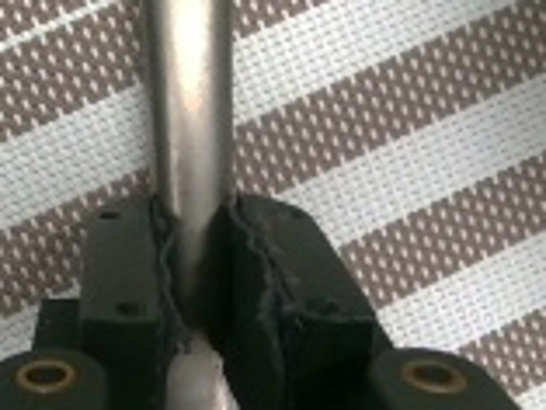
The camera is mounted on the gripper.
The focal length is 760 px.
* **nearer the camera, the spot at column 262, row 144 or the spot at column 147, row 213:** the spot at column 147, row 213
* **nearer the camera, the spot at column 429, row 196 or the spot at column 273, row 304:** the spot at column 273, row 304
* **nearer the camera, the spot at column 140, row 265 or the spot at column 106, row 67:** the spot at column 140, row 265
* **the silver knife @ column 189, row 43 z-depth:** 9.2cm
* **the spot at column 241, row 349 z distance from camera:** 9.0cm
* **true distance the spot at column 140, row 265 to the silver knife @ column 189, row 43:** 2.9cm
